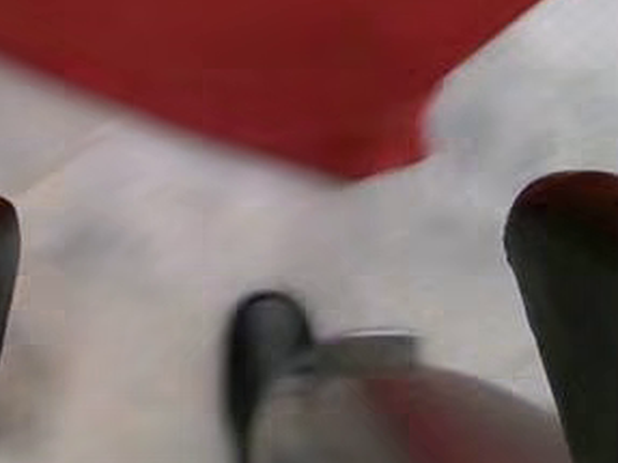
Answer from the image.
- farther from camera: the spot at (412, 113) or the spot at (584, 67)?
- The spot at (584, 67).
- At what distance from the camera does the spot at (371, 153) appear, in cm?
- Approx. 57.8 centimetres.
- Is the spot at (33, 138) in front of the spot at (616, 309), as seen from the camera?
- No.
- Give me the range from the camera to the spot at (57, 188). [cm]
- Approx. 60.7 centimetres.
- How far is the spot at (567, 235) from where the picture was taken, in cm?
- Approx. 9.4 centimetres.
